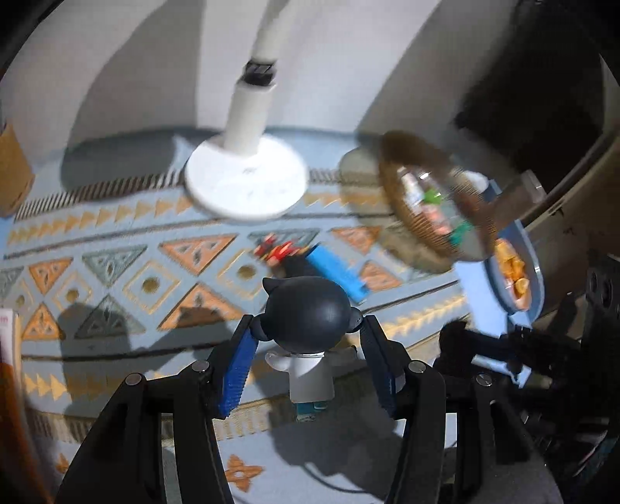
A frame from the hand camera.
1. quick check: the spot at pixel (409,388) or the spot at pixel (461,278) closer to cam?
The spot at pixel (409,388).
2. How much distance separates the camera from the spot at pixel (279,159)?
Approx. 302 mm.
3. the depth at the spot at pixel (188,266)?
Approx. 215 mm.
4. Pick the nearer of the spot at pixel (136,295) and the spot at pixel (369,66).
The spot at pixel (136,295).
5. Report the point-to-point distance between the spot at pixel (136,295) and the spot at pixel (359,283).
Approx. 233 mm.
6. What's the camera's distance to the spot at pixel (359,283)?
Approx. 259 mm.
